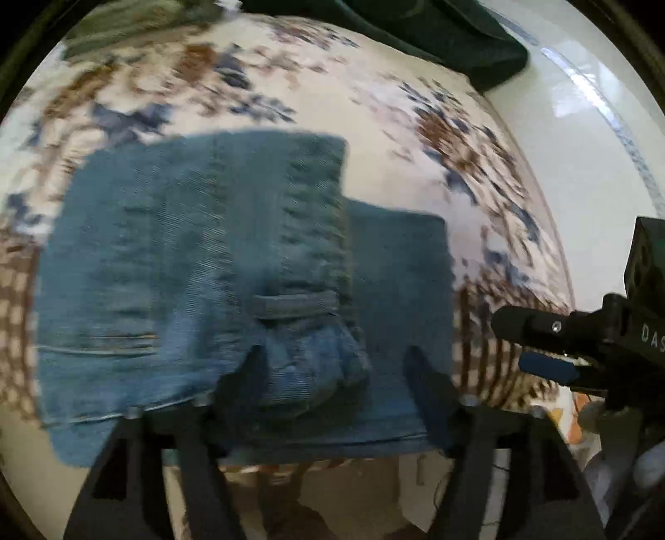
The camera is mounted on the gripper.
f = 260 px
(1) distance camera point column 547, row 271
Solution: About 33.4 centimeters
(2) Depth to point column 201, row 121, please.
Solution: About 18.5 centimeters
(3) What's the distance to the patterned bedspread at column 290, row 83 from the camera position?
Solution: About 23.8 centimeters
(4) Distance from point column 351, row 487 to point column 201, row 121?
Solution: About 76.8 centimeters
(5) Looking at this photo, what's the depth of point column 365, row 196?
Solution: About 22.1 centimeters
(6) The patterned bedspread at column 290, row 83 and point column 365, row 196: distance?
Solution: About 18.9 centimeters
